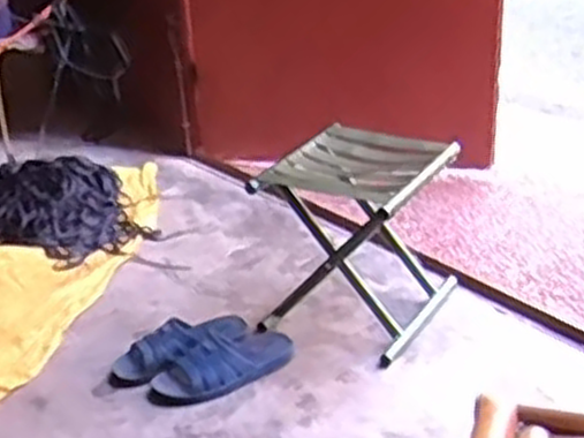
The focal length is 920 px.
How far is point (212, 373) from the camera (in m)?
1.498
